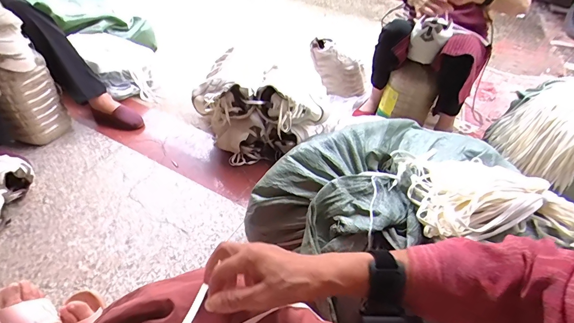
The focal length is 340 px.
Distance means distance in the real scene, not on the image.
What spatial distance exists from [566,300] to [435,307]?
0.11 metres

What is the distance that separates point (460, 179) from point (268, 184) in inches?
16.43

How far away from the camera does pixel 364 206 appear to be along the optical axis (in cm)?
72.8

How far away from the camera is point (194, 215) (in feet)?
3.39

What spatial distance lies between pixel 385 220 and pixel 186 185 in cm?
69.6

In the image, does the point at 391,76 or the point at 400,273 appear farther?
the point at 391,76

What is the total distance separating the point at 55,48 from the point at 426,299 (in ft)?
4.40

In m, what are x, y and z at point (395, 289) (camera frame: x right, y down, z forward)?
(0.112, 0.132, 0.348)

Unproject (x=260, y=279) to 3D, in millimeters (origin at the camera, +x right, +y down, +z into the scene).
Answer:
(-28, 121, 346)

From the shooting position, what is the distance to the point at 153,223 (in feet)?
3.28

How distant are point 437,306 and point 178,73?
1.93 meters

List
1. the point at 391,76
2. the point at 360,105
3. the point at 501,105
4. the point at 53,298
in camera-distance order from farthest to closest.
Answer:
1. the point at 501,105
2. the point at 360,105
3. the point at 391,76
4. the point at 53,298

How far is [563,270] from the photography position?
28.3 centimetres

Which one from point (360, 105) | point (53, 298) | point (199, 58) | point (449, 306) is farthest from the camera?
point (199, 58)

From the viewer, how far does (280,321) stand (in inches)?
15.67

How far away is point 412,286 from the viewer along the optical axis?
0.34 metres

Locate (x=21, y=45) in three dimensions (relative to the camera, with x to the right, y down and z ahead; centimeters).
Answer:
(-82.1, -35.9, 104.3)

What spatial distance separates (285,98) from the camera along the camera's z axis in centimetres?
107.0

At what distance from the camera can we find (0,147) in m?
1.15

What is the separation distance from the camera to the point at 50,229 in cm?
97.2

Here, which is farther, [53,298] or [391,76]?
[391,76]

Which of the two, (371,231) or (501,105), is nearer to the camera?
(371,231)

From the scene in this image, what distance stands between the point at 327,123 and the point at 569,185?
0.86 m
